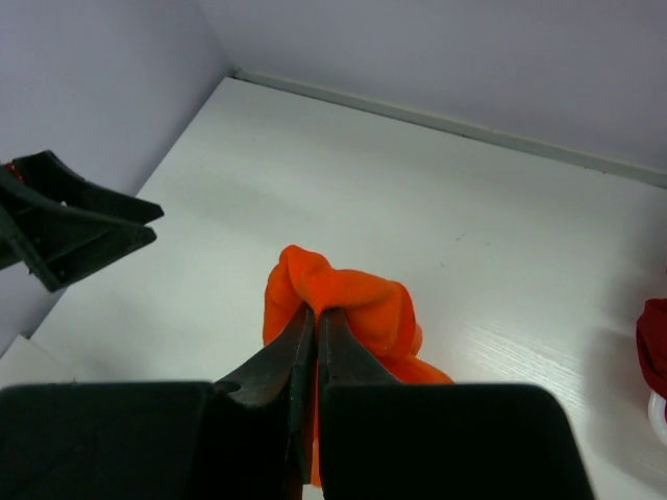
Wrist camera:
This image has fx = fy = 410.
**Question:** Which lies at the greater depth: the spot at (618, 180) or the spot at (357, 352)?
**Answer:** Of the two, the spot at (618, 180) and the spot at (357, 352), the farther is the spot at (618, 180).

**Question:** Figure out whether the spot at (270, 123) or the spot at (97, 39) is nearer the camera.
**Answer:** Out of the spot at (97, 39) and the spot at (270, 123), closest to the camera is the spot at (97, 39).

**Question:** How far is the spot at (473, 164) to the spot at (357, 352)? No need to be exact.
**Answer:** From the spot at (473, 164) to the spot at (357, 352) it is 68 centimeters.

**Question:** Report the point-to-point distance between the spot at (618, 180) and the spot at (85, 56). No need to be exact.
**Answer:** The direct distance between the spot at (618, 180) and the spot at (85, 56) works out to 90 centimeters.

